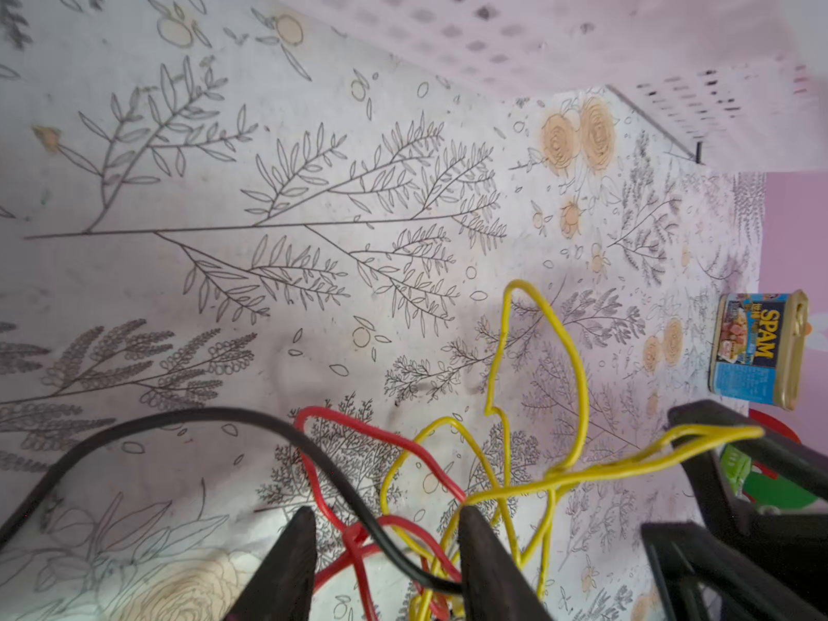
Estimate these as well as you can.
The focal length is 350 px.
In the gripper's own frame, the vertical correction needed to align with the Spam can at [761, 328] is 56 millimetres down.
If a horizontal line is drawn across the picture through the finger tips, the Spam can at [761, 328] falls above it.
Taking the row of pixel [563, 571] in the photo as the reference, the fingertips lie above it.
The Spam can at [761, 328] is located 408 millimetres from the end effector's fingertips.
